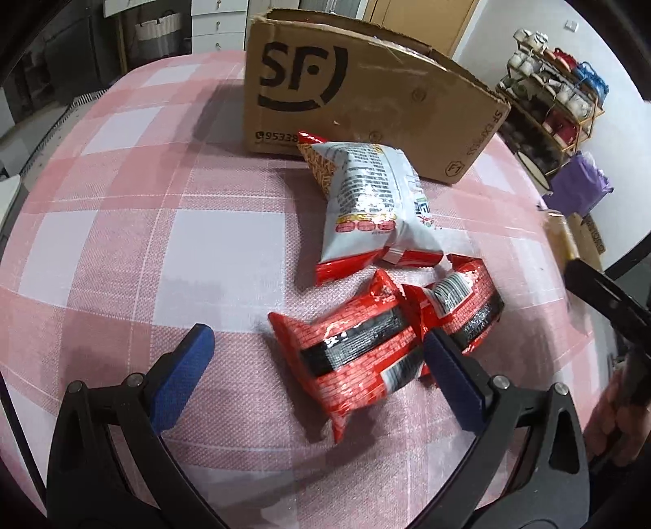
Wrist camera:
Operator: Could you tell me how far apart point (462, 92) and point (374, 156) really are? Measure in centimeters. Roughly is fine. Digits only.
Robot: 9
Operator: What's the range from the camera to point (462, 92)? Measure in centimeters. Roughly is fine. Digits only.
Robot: 13
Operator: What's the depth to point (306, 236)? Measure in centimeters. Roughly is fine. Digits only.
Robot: 17
